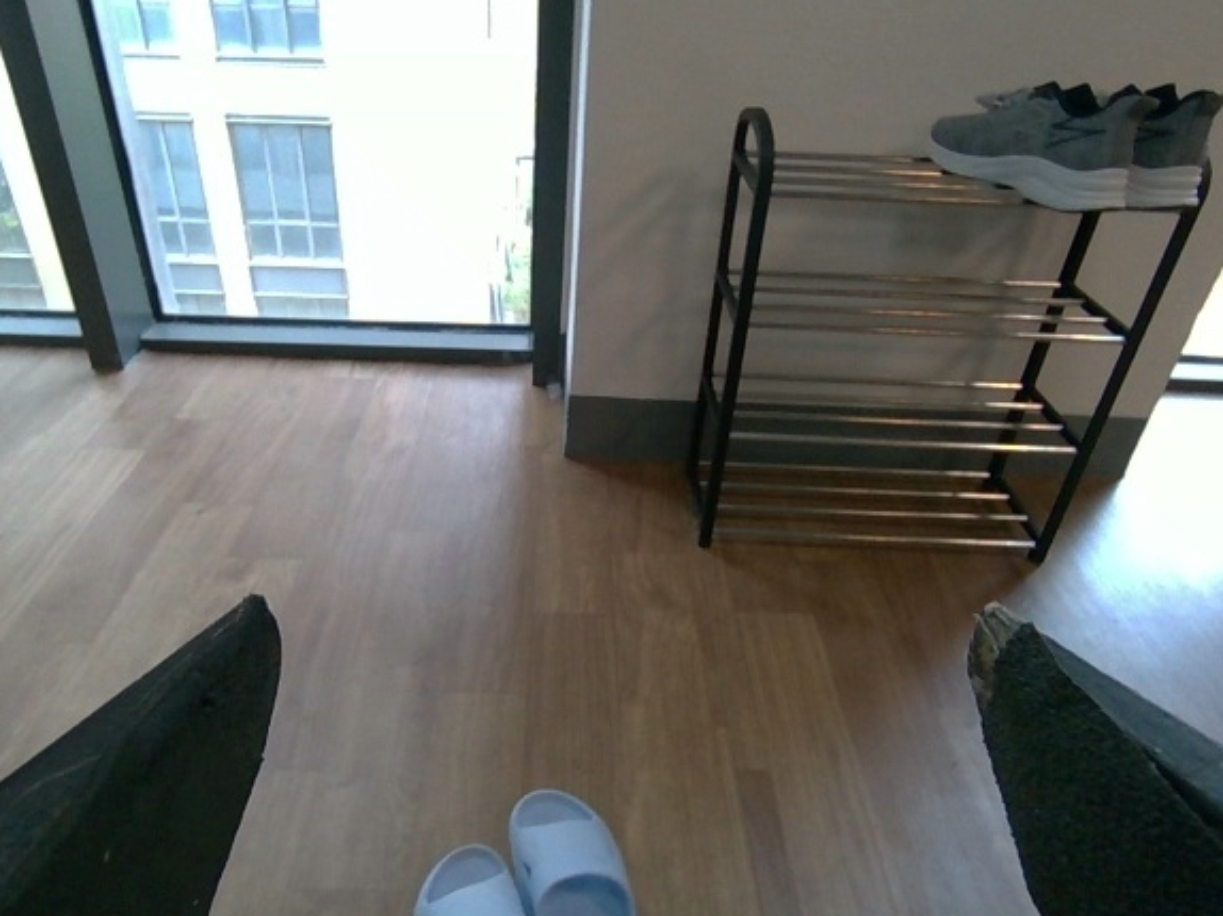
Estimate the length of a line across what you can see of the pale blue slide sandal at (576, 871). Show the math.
True span ≈ 9.2 cm
Opposite edges: (518, 886), (621, 860)
Apparent span = √((621 − 518)² + (886 − 860)²) = 106 px
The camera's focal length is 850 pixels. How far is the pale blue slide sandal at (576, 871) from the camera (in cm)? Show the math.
Depth = focal length × true span / apparent span = 850 × 9.2 / 106 = 73.8 cm
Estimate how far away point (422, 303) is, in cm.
179.7
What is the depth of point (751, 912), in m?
0.70
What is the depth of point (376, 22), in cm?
153.2
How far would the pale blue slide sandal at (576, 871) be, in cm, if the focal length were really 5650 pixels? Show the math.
Depth = focal length × true span / apparent span = 5650 × 9.2 / 106 = 490.4 cm
